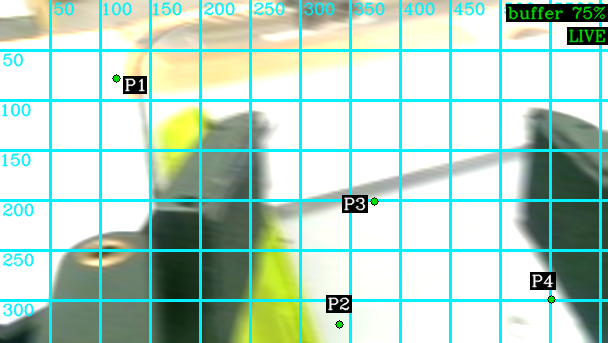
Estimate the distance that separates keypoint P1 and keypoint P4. Best guess: 25.4 cm.
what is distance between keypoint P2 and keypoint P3 About 6.0 cm.
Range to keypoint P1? The camera is 31.8 cm from keypoint P1.
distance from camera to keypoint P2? I'd estimate 20.7 cm.
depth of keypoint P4 21.4 cm from the camera.
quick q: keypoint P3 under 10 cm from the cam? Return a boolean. False
